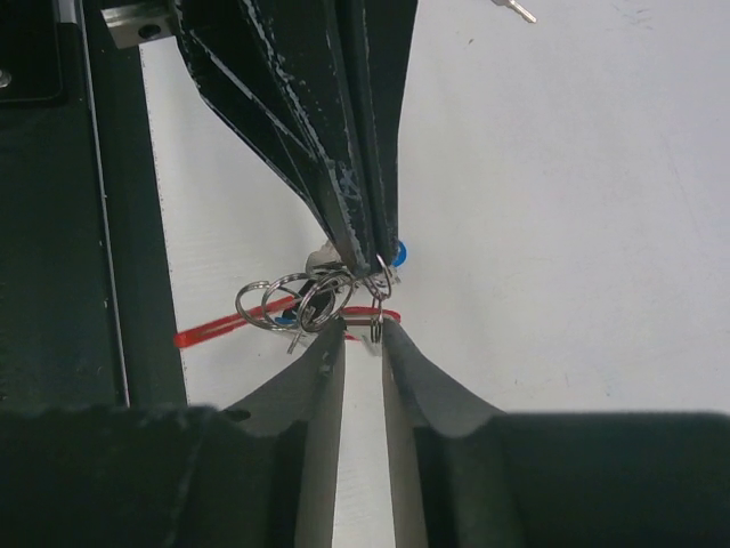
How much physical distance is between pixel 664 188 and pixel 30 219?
49.9cm

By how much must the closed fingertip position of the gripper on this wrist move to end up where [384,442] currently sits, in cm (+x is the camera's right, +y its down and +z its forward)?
(1.4, 9.0, 14.5)

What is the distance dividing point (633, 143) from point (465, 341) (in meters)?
0.256

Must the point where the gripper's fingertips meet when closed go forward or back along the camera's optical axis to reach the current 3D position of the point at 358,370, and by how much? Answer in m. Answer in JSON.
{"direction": "forward", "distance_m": 0.152}

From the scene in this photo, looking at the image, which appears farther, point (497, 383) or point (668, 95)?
point (668, 95)

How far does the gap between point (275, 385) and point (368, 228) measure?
0.175 ft

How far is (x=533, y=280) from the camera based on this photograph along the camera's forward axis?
1.143 ft

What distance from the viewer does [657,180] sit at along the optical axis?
15.76 inches

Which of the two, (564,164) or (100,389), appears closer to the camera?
(100,389)

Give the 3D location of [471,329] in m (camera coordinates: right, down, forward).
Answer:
(0.077, 0.036, 0.327)

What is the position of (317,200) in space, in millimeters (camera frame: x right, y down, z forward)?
(-15, -24, 135)

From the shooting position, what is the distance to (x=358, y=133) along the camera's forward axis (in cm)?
11.0

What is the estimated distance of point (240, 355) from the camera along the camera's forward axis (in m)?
0.287

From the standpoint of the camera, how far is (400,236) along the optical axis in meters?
0.333

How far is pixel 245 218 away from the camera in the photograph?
12.19 inches

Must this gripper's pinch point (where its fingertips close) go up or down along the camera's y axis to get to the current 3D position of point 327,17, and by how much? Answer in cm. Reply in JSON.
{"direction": "up", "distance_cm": 7.2}

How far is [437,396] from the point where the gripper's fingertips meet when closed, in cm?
6.6

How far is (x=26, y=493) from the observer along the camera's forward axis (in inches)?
1.19

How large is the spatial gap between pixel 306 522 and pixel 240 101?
0.116 m

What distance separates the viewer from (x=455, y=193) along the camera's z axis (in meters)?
0.351

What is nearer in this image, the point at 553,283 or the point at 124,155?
the point at 124,155

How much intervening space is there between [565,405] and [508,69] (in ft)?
0.947

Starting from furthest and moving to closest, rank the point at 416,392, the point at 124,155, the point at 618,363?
the point at 618,363, the point at 124,155, the point at 416,392

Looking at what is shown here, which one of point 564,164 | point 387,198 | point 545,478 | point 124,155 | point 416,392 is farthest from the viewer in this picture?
point 564,164

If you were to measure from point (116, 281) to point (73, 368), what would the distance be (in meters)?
0.057

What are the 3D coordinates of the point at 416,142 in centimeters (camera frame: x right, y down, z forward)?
(4.0, -11.0, 35.4)

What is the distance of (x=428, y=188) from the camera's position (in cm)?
34.7
